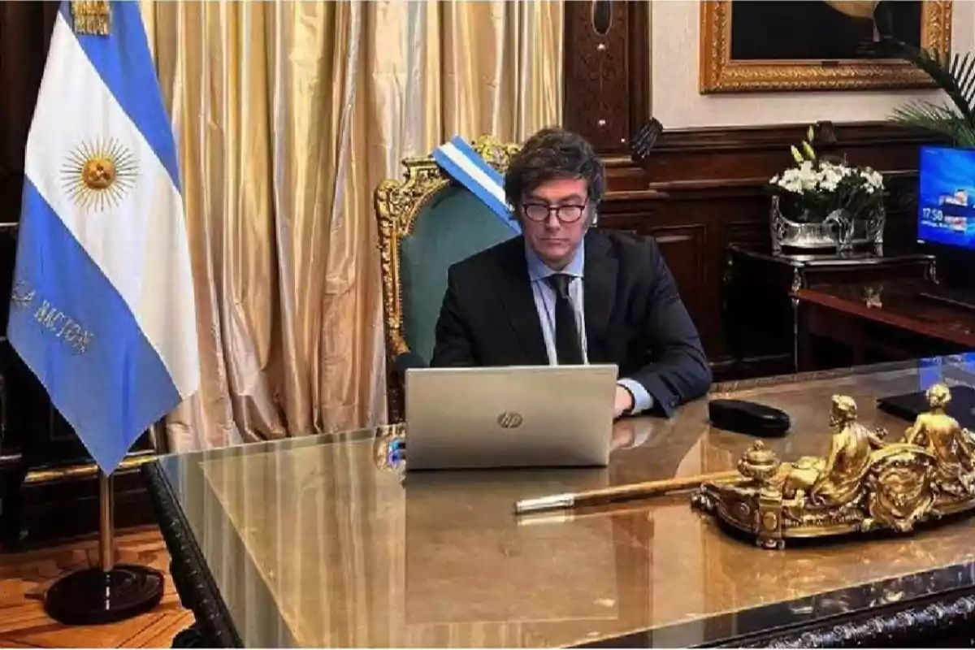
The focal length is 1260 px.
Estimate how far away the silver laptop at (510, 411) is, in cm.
177.8
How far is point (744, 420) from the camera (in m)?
2.06
